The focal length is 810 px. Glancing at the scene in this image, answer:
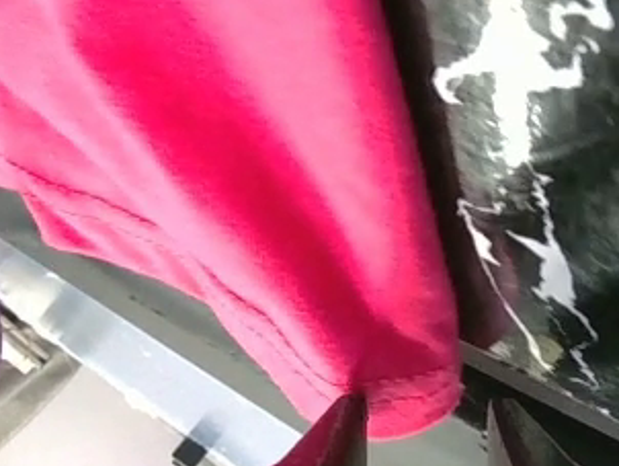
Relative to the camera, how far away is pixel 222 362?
1.072ft

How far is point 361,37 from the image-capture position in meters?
0.09

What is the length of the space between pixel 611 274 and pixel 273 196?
5.3 centimetres

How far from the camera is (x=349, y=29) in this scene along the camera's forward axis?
93mm

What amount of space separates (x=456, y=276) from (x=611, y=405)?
3.6 cm

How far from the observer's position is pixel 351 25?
92 mm

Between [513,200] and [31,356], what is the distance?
1.48 metres

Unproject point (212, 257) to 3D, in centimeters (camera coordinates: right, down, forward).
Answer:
(-1.6, 0.4, 14.3)

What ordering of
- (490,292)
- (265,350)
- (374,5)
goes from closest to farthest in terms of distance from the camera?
(374,5) < (490,292) < (265,350)

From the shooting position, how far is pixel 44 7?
128 mm

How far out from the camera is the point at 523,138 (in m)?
0.10

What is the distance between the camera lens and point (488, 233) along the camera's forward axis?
118 millimetres

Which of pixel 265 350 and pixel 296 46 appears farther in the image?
pixel 265 350

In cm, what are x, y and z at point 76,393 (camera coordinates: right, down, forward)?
(-56.1, 39.3, 203.4)

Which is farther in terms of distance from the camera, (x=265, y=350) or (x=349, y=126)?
(x=265, y=350)

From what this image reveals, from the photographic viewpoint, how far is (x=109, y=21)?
0.390 feet

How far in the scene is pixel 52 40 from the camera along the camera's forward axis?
0.432ft

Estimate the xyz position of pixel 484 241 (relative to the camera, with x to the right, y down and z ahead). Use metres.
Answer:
(0.027, 0.001, 0.121)

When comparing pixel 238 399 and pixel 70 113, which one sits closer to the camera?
pixel 70 113

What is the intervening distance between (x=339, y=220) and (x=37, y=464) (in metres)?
2.04

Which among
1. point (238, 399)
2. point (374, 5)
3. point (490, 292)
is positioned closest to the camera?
point (374, 5)

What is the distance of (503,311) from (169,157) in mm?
60

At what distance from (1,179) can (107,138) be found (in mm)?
109
